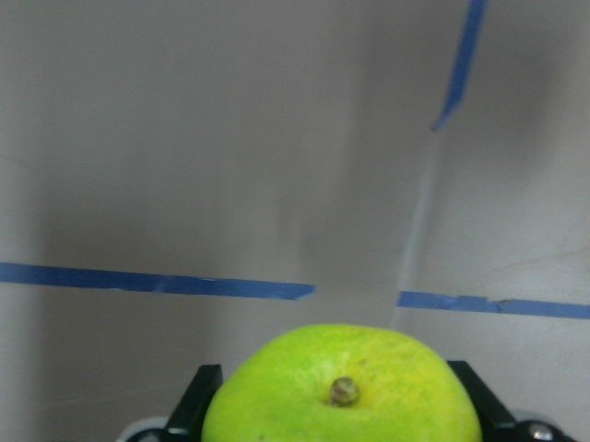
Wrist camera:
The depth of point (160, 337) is 23.1 cm.
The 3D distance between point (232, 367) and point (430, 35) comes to 21.0 cm.
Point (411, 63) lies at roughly 22.4 cm from the camera.
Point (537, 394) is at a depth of 28.7 cm.
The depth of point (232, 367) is 24.2 cm.
